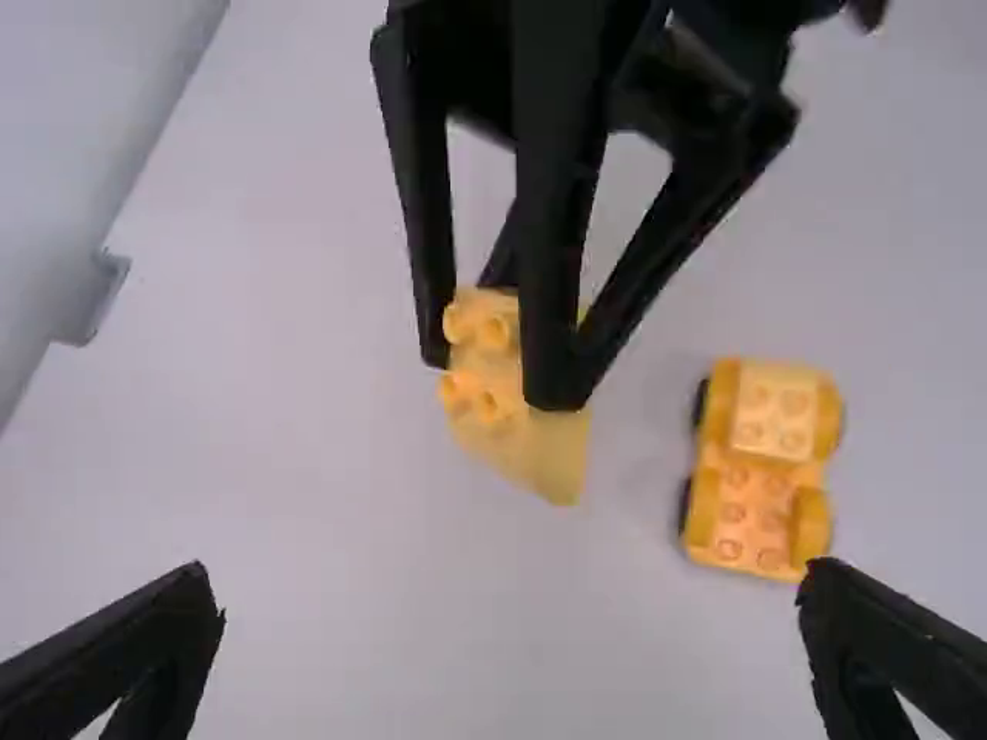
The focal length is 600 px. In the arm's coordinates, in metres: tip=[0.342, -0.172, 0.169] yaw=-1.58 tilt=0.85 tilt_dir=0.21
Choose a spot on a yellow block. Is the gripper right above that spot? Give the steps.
Yellow block: at (535, 446)
Spot straight below the gripper: (615, 599)
Error right in the picture: about 0.000 m
Error up in the picture: about 0.030 m
Picture right, in the arm's axes = (cos(yaw), sin(yaw)) = (cos(-1.58), sin(-1.58)) = (-0.009, -1.000)
Picture up, in the arm's axes = (-sin(yaw), cos(yaw)) = (1.000, -0.009)
Move = error right * picture right + error up * picture up = 0.000 * (-0.009, -1.000) + 0.030 * (1.000, -0.009) = (0.030, 0.000) m
Goal = tip + move = (0.342, -0.172) + (0.030, 0.000) = (0.372, -0.172) m
Distance to move = sqrt(0.030^2 + 0.000^2) = 0.030 m
Lined up (within 0.02 m)? 0.030 >= 0.02, so no
